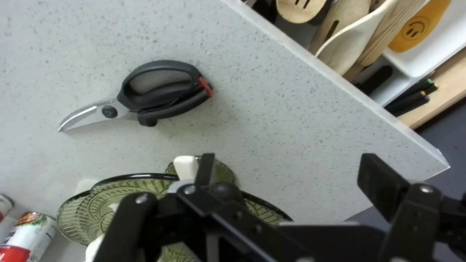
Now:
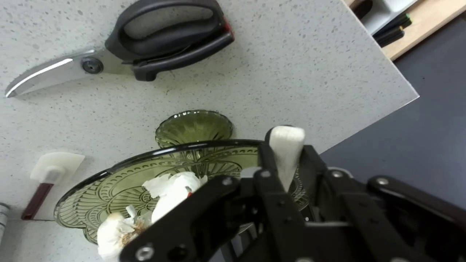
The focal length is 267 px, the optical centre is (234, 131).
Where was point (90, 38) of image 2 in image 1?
[109, 92]
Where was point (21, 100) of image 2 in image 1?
[67, 135]
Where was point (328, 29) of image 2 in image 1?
[306, 90]
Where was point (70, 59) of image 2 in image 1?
[96, 107]
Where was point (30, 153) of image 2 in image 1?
[74, 177]
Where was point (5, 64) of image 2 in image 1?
[58, 108]
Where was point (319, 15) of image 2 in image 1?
[292, 78]
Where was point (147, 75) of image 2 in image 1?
[147, 122]
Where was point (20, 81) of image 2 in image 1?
[66, 120]
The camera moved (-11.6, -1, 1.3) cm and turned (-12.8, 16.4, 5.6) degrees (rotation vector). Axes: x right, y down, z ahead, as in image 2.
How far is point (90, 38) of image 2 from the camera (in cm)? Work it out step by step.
In image 1: (109, 92)
Lens distortion: small
Without the rotation = (109, 92) rotated by (12.8, -16.4, -5.6) degrees = (-23, 32)
Parallax in x = -23 − 90 = -113 px
Pixels from centre = -23 − 234 = -257 px
Depth = (focal length × move right − pixels from centre × move ahead) / parallax = (267 × (-11.6) − (-257) × 1.3) / (-113) = (-3097.2 − (-334.1)) / (-113) = -2763.1 / (-113) = 24.5 cm
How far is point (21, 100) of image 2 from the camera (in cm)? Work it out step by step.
In image 1: (67, 135)
Lens distortion: small
Without the rotation = (67, 135) rotated by (12.8, -16.4, -5.6) degrees = (-73, 93)
Parallax in x = -73 − 21 = -94 px
Pixels from centre = -73 − 234 = -307 px
Depth = (focal length × move right − pixels from centre × move ahead) / parallax = (267 × (-11.6) − (-307) × 1.3) / (-94) = (-3097.2 − (-399.1)) / (-94) = -2698.1 / (-94) = 28.7 cm
